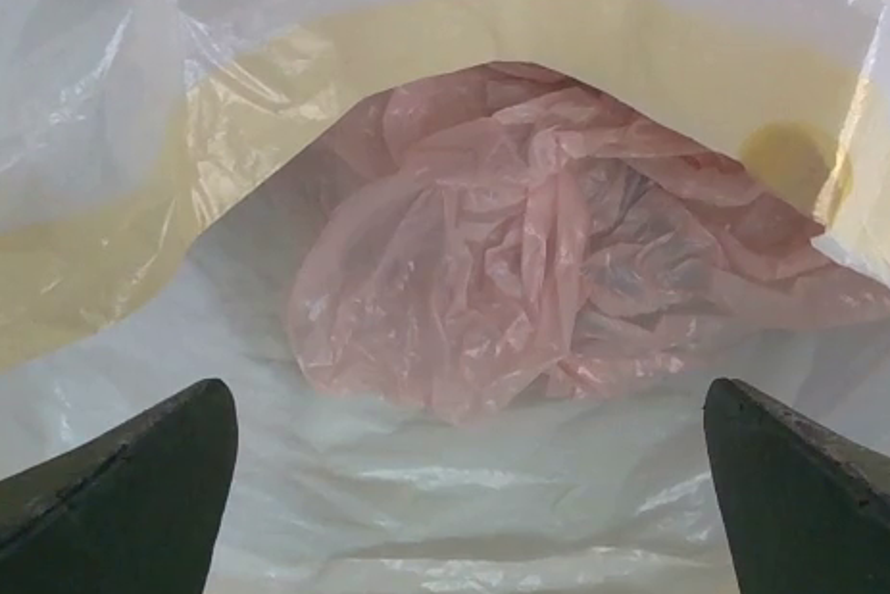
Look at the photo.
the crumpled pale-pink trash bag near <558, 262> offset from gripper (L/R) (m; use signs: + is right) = +0.03
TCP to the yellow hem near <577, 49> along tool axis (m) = 0.07
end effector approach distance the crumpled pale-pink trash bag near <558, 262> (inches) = 5
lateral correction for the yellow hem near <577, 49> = right
